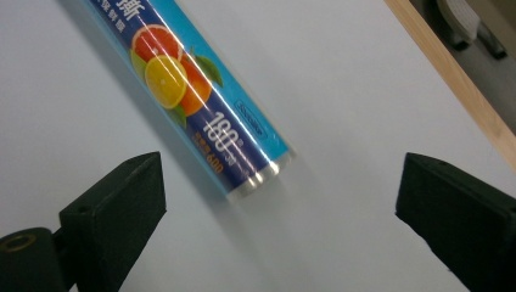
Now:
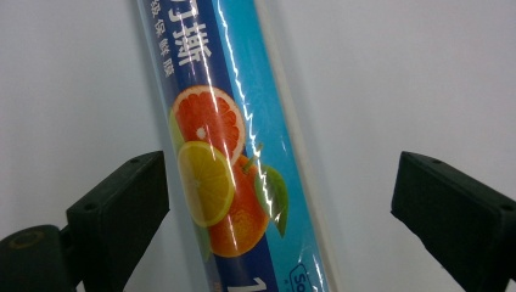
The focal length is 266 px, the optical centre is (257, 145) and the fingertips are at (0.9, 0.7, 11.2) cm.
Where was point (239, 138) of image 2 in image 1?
[178, 45]
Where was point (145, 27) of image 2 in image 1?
[92, 11]
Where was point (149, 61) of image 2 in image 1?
[98, 36]
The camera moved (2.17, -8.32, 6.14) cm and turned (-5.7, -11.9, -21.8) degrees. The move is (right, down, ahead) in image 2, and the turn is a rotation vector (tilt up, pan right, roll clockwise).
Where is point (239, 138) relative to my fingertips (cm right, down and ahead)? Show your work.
Same point in image 1: (178, 45)
Lens distortion: small
Without the rotation = (178, 45) rotated by (5.7, 11.9, 21.8) degrees = (280, 4)
Parallax in y = 4 - 138 = -134 px
Pixels from centre = 4 - 145 = -141 px
Depth = (focal length * move down - pixels from centre * move ahead) / parallax = (266 * (-8.32) - (-141) * 6.14) / (-134) = (-2213.12 - (-865.74)) / (-134) = -1347.38 / (-134) = 10.1 cm
Right of the camera = (x - centre x) * depth / focal length = (239 - 257) * 10.1 / 266 = -0.7 cm
Down from the camera = (y - centre y) * depth / focal length = (138 - 145) * 10.1 / 266 = -0.3 cm
From the fingertips = (right, down, depth) - fingertips = (-0.7, -0.3, 10.1) - (0.9, 0.7, 11.2) = (-1.6, -1.0, -1.1) cm
If I closed now, would that point be between the fingertips? maybe
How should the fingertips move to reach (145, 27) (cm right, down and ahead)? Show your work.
Same point in image 1: (92, 11)
Lens distortion: small
Without the rotation = (92, 11) rotated by (5.7, 11.9, 21.8) degrees = (214, -53)
Parallax in y = -53 - 27 = -80 px
Pixels from centre = -53 - 145 = -198 px
Depth = (focal length * move down - pixels from centre * move ahead) / parallax = (266 * (-8.32) - (-198) * 6.14) / (-80) = (-2213.12 - (-1215.72)) / (-80) = -997.4 / (-80) = 12.5 cm
Right of the camera = (x - centre x) * depth / focal length = (145 - 257) * 12.5 / 266 = -5.3 cm
Down from the camera = (y - centre y) * depth / focal length = (27 - 145) * 12.5 / 266 = -5.5 cm
From the fingertips = (right, down, depth) - fingertips = (-5.3, -5.5, 12.5) - (0.9, 0.7, 11.2) = (-6.2, -6.2, 1.3) cm
If I closed now, would that point be between the fingertips? no
